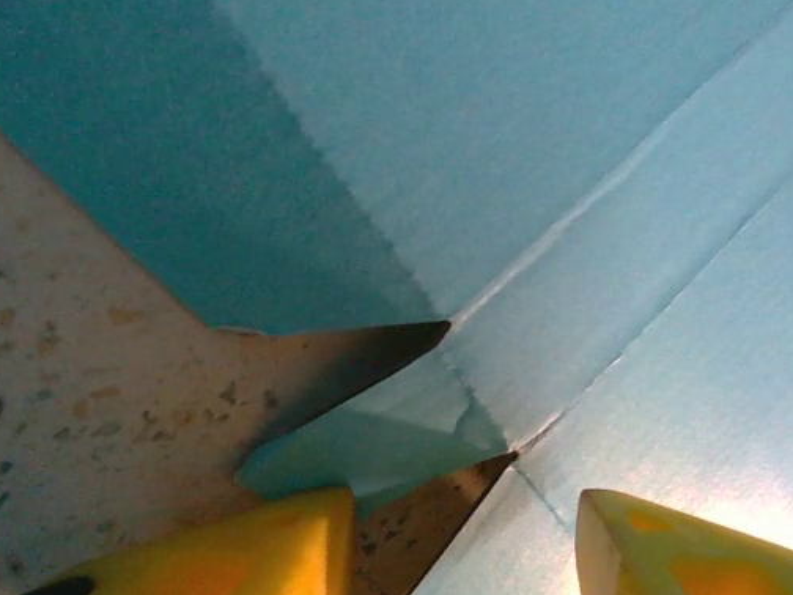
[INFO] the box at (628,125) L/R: Right
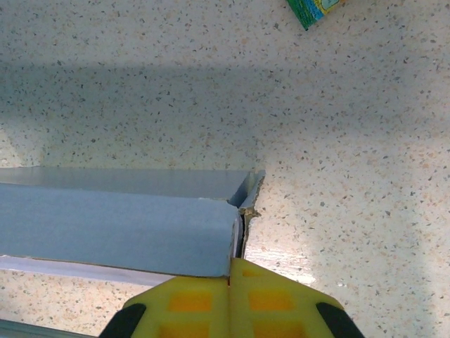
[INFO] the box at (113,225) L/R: Left
